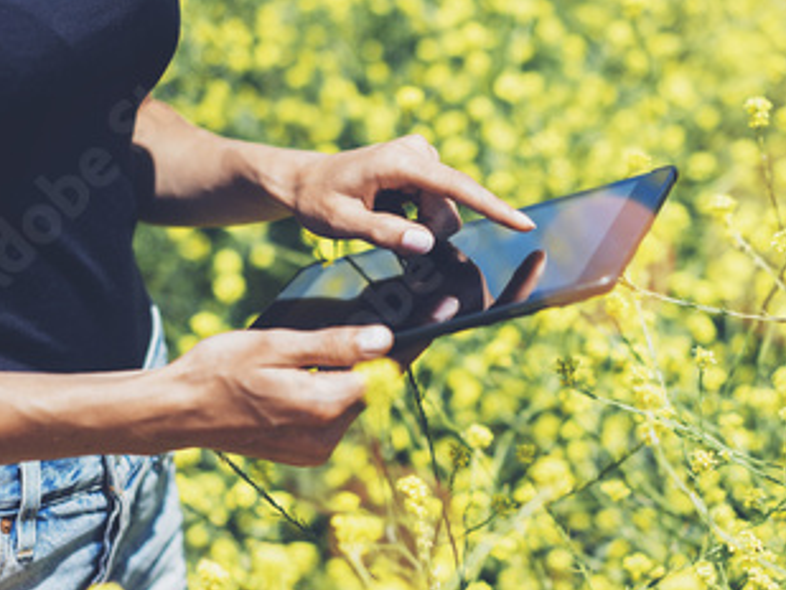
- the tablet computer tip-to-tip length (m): 0.230
